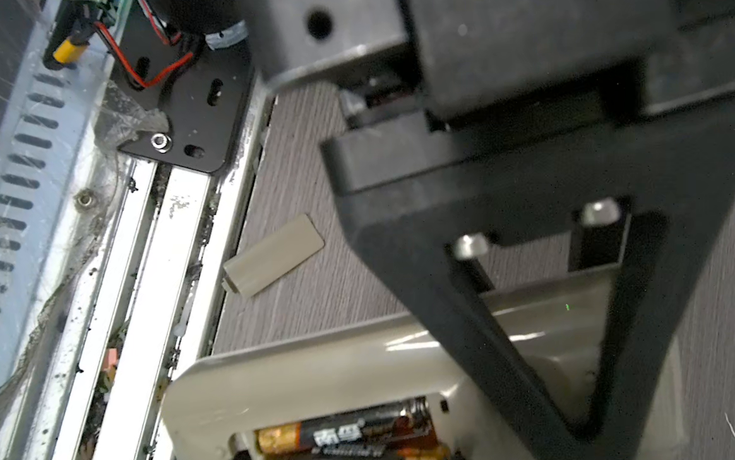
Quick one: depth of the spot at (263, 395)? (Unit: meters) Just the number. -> 0.110
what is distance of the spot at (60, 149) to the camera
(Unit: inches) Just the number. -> 10.5
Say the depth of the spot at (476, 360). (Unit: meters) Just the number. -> 0.079
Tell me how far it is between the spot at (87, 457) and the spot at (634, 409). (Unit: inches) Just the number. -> 11.4
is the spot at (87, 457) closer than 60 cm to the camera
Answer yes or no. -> yes
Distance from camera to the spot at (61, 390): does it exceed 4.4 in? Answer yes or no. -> yes
